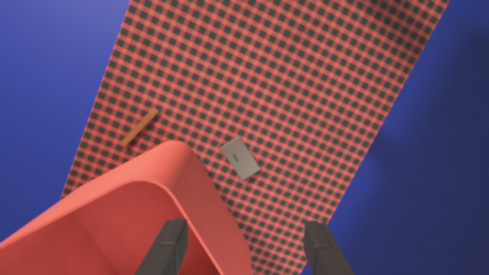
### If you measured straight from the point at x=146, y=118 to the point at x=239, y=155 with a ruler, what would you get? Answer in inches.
7 inches

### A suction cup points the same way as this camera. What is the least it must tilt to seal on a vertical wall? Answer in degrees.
78°

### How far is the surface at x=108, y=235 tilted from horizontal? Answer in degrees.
0°

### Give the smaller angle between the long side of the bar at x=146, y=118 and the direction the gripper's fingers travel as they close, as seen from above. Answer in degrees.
45°

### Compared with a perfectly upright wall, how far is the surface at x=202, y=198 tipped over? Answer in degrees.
0°

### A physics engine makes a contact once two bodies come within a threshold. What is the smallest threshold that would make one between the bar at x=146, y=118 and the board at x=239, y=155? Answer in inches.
5 inches

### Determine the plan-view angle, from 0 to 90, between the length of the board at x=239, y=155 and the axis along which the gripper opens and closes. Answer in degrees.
57°

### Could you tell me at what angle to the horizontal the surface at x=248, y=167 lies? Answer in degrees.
0°

